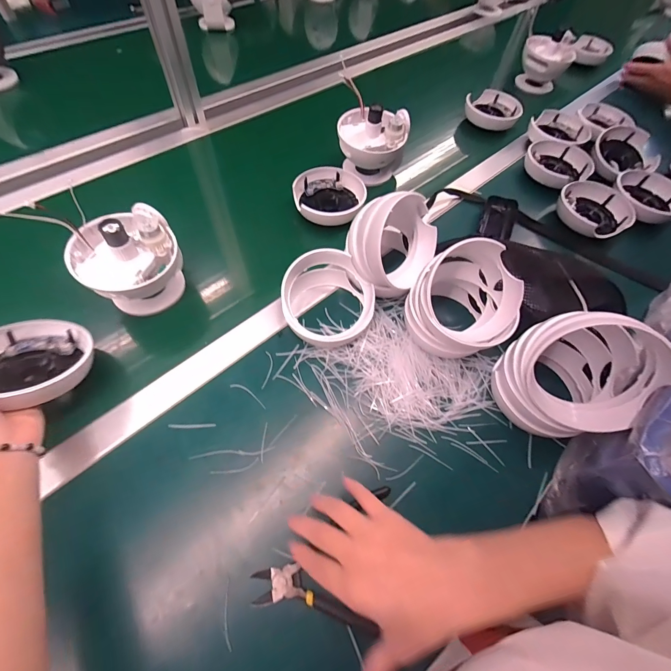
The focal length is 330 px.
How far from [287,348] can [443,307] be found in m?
0.240

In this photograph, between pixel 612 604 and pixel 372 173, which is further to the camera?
pixel 372 173

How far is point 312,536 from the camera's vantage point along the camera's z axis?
0.275 m

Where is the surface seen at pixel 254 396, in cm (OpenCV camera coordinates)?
(-9.5, 7.1, 38.9)

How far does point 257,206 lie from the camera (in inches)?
28.62

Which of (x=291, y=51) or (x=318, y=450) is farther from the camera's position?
(x=291, y=51)

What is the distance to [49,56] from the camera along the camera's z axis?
760mm

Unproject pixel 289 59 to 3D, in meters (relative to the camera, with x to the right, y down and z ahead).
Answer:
(-0.177, -1.067, 1.287)

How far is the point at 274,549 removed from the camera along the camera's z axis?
1.032 feet

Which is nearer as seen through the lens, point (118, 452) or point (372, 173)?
point (118, 452)

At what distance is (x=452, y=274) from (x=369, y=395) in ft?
0.633

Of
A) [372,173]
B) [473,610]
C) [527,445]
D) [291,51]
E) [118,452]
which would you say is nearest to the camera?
[473,610]

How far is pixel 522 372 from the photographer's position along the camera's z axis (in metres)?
0.355

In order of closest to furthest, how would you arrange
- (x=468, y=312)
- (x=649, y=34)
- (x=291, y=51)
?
(x=468, y=312)
(x=291, y=51)
(x=649, y=34)

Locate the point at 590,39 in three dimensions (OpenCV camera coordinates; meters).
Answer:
(0.728, -0.845, 0.952)

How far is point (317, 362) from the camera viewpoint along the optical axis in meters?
0.417

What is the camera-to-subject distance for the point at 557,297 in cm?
43.2

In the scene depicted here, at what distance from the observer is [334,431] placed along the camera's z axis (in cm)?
37.8

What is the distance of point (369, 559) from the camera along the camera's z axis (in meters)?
0.242

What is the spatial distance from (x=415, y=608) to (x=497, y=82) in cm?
194.8

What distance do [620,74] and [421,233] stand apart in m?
0.951

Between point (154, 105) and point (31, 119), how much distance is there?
0.291 m

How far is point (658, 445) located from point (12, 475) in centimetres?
52.7
